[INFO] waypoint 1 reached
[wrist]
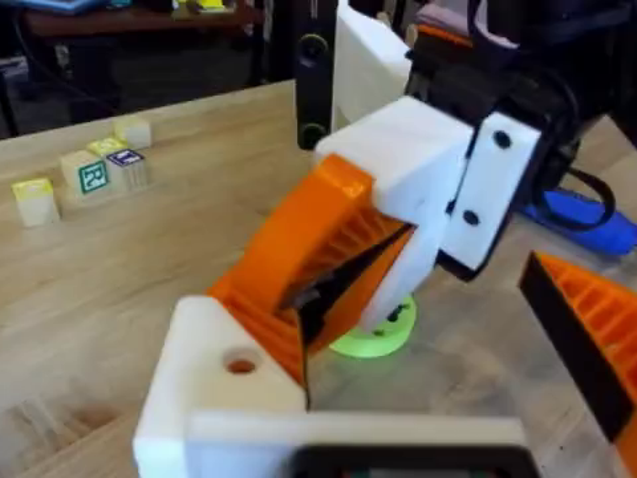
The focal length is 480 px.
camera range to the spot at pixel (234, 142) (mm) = 605
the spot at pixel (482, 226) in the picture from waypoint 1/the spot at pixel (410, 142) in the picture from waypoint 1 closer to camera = spot at pixel (410, 142) in the picture from waypoint 1
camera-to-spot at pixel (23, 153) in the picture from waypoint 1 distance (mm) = 524
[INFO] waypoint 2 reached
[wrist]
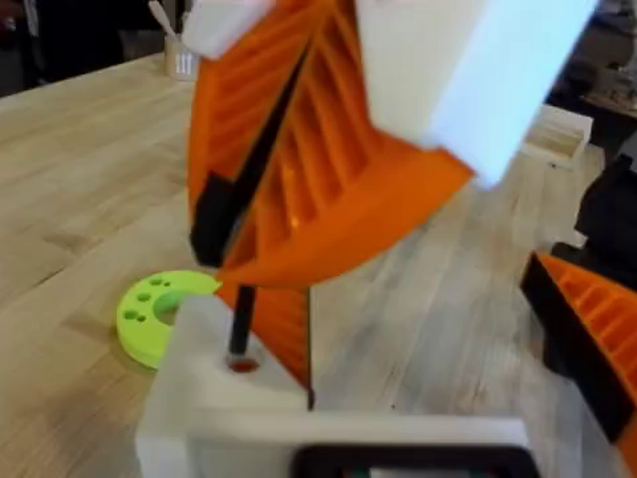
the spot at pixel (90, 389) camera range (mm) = 310
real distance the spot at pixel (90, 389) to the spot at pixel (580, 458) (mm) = 334
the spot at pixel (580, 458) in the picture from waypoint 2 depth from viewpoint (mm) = 336
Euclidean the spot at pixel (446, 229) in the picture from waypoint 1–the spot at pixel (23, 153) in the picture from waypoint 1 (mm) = 498
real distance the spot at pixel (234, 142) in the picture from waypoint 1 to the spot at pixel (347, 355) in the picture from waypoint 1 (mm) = 346
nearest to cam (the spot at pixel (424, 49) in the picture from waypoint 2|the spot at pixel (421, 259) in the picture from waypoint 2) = spot at pixel (424, 49) in the picture from waypoint 2
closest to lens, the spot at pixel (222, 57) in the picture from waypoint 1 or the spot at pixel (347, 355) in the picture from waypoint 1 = spot at pixel (347, 355) in the picture from waypoint 1
